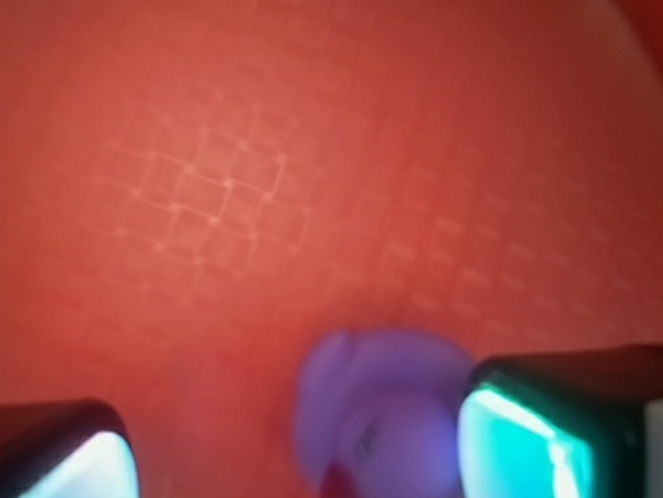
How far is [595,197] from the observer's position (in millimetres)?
107

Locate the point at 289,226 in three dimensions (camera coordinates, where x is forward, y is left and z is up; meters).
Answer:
(0.097, 0.009, 0.005)

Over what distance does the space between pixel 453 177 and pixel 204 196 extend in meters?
0.056

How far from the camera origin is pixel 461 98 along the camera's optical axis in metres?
0.106

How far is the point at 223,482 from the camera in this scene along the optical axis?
0.287 ft

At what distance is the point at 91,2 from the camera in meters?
0.097

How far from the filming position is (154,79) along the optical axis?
3.80 inches

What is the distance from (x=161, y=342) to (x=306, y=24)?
0.079 m

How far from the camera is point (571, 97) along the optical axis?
0.110 meters

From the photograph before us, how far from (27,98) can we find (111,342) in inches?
2.27

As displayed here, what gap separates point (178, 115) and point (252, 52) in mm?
22

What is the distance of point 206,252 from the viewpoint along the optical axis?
0.306ft

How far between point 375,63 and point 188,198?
0.053 metres

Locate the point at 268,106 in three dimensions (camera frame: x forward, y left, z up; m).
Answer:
(0.099, 0.014, 0.032)

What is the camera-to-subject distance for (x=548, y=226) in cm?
10.4

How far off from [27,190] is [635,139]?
143 mm

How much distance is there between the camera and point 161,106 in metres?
0.096

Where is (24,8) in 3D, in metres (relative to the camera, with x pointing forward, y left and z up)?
(0.094, 0.071, 0.056)
